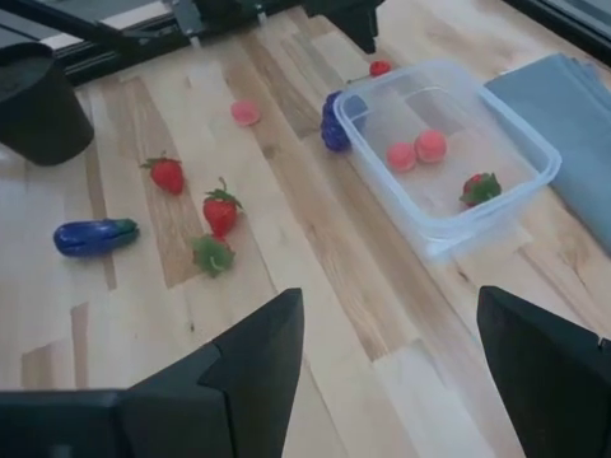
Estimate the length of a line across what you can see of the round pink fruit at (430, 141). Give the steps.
Actual span ~ 3.1 cm
Edges: (430, 130), (430, 162)
Apparent span = 162 - 130 = 32 px
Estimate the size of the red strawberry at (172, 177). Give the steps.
Actual span ~ 4.1 cm
Edges: (154, 159), (182, 187)
Apparent span = sqrt((182 - 154)**2 + (187 - 159)**2) = 40 px
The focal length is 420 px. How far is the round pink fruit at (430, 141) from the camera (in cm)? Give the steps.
Depth = focal length * actual span / apparent span = 420 * 3.1 / 32 = 40.7 cm
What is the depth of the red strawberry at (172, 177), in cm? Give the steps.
Depth = focal length * actual span / apparent span = 420 * 4.1 / 40 = 43.0 cm
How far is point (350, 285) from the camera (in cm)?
35.5
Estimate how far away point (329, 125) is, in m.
0.42
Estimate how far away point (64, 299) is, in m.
0.38
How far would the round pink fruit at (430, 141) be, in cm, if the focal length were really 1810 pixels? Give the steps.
Depth = focal length * actual span / apparent span = 1810 * 3.1 / 32 = 175.3 cm
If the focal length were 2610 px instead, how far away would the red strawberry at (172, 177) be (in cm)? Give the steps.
Depth = focal length * actual span / apparent span = 2610 * 4.1 / 40 = 267.5 cm
